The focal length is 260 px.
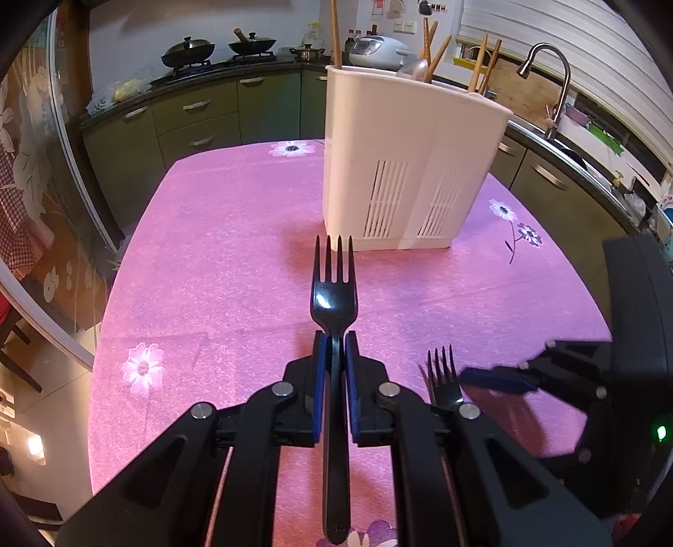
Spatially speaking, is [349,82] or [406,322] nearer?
[349,82]

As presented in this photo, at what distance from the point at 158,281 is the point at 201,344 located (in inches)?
3.31

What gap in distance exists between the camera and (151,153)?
996 millimetres

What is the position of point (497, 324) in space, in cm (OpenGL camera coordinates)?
(15.0, -4.4, -19.9)

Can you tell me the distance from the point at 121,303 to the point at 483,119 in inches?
13.27

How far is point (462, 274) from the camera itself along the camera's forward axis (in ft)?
0.77

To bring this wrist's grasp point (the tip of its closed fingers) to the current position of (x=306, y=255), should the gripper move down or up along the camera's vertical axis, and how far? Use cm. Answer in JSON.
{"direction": "up", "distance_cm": 5.3}

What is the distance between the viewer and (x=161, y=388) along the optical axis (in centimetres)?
14.2

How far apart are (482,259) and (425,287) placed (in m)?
0.09

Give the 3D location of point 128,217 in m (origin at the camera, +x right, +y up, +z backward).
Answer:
(-1.203, 0.342, -1.136)

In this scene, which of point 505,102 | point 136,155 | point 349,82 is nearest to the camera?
point 349,82

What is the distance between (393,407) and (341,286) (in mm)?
79

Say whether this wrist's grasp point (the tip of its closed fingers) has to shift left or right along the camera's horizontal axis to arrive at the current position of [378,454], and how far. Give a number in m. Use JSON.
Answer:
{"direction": "right", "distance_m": 0.028}

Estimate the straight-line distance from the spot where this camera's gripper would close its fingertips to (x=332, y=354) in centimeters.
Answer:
1.5

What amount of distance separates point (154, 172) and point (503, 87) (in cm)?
185.8

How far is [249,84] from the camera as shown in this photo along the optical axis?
3.501 ft

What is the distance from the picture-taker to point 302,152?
1.240 ft

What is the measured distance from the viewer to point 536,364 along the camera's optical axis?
120 millimetres

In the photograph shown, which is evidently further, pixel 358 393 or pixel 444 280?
pixel 444 280

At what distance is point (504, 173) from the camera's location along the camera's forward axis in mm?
649

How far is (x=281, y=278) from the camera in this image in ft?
0.70

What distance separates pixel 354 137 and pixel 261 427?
162 millimetres

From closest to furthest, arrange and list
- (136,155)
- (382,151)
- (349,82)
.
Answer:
1. (349,82)
2. (382,151)
3. (136,155)

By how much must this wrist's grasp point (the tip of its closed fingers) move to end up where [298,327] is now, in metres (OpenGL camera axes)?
(-0.025, -0.003, -0.057)

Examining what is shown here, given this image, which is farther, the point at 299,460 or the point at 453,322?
the point at 453,322

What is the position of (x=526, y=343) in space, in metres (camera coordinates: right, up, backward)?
(0.181, -0.063, -0.187)

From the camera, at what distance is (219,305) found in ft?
0.63
